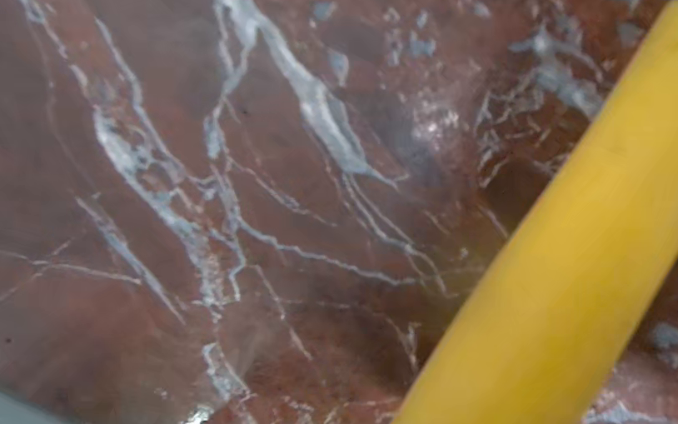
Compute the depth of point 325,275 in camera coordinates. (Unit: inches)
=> 4.7
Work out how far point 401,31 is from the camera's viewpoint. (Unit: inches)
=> 3.5
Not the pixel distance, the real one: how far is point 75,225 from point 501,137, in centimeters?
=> 10.1
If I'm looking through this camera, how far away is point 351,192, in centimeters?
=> 10.7
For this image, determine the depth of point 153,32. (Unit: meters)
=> 0.111
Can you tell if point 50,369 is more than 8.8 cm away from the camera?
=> Yes
